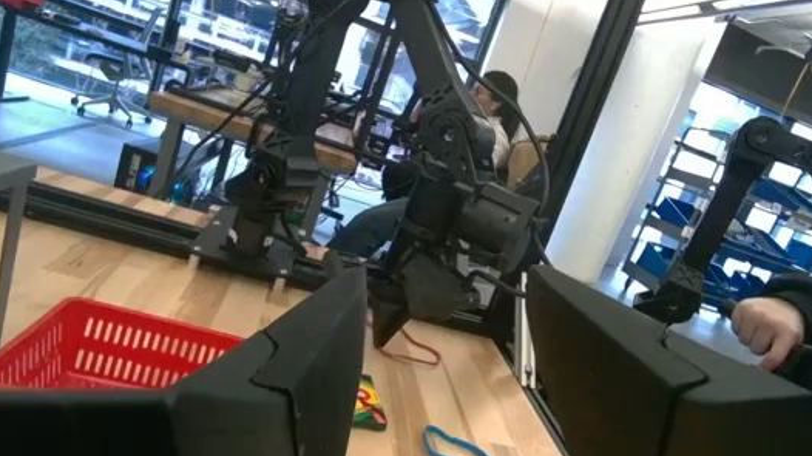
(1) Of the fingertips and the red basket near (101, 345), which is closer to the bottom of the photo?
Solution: the red basket near (101, 345)
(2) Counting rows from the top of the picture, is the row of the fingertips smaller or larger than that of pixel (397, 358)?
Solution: smaller
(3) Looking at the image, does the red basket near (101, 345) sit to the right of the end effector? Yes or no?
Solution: no
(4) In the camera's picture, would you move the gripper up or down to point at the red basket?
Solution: down
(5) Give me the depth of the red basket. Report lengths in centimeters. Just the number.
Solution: 37.5
